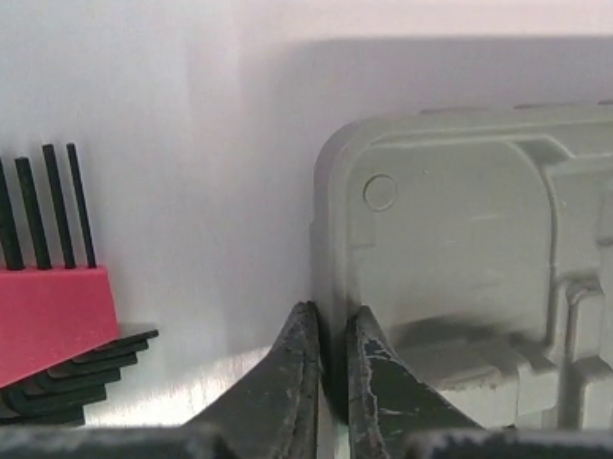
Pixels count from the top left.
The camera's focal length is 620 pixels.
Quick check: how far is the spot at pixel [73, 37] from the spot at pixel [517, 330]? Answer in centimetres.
12.8 cm
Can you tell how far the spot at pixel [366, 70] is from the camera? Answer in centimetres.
14.3 cm
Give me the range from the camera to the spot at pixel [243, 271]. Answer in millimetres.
145 mm
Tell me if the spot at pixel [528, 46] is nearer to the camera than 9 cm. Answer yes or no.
no
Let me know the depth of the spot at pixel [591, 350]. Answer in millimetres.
171 mm
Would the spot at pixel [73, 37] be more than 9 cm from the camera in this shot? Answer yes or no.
yes
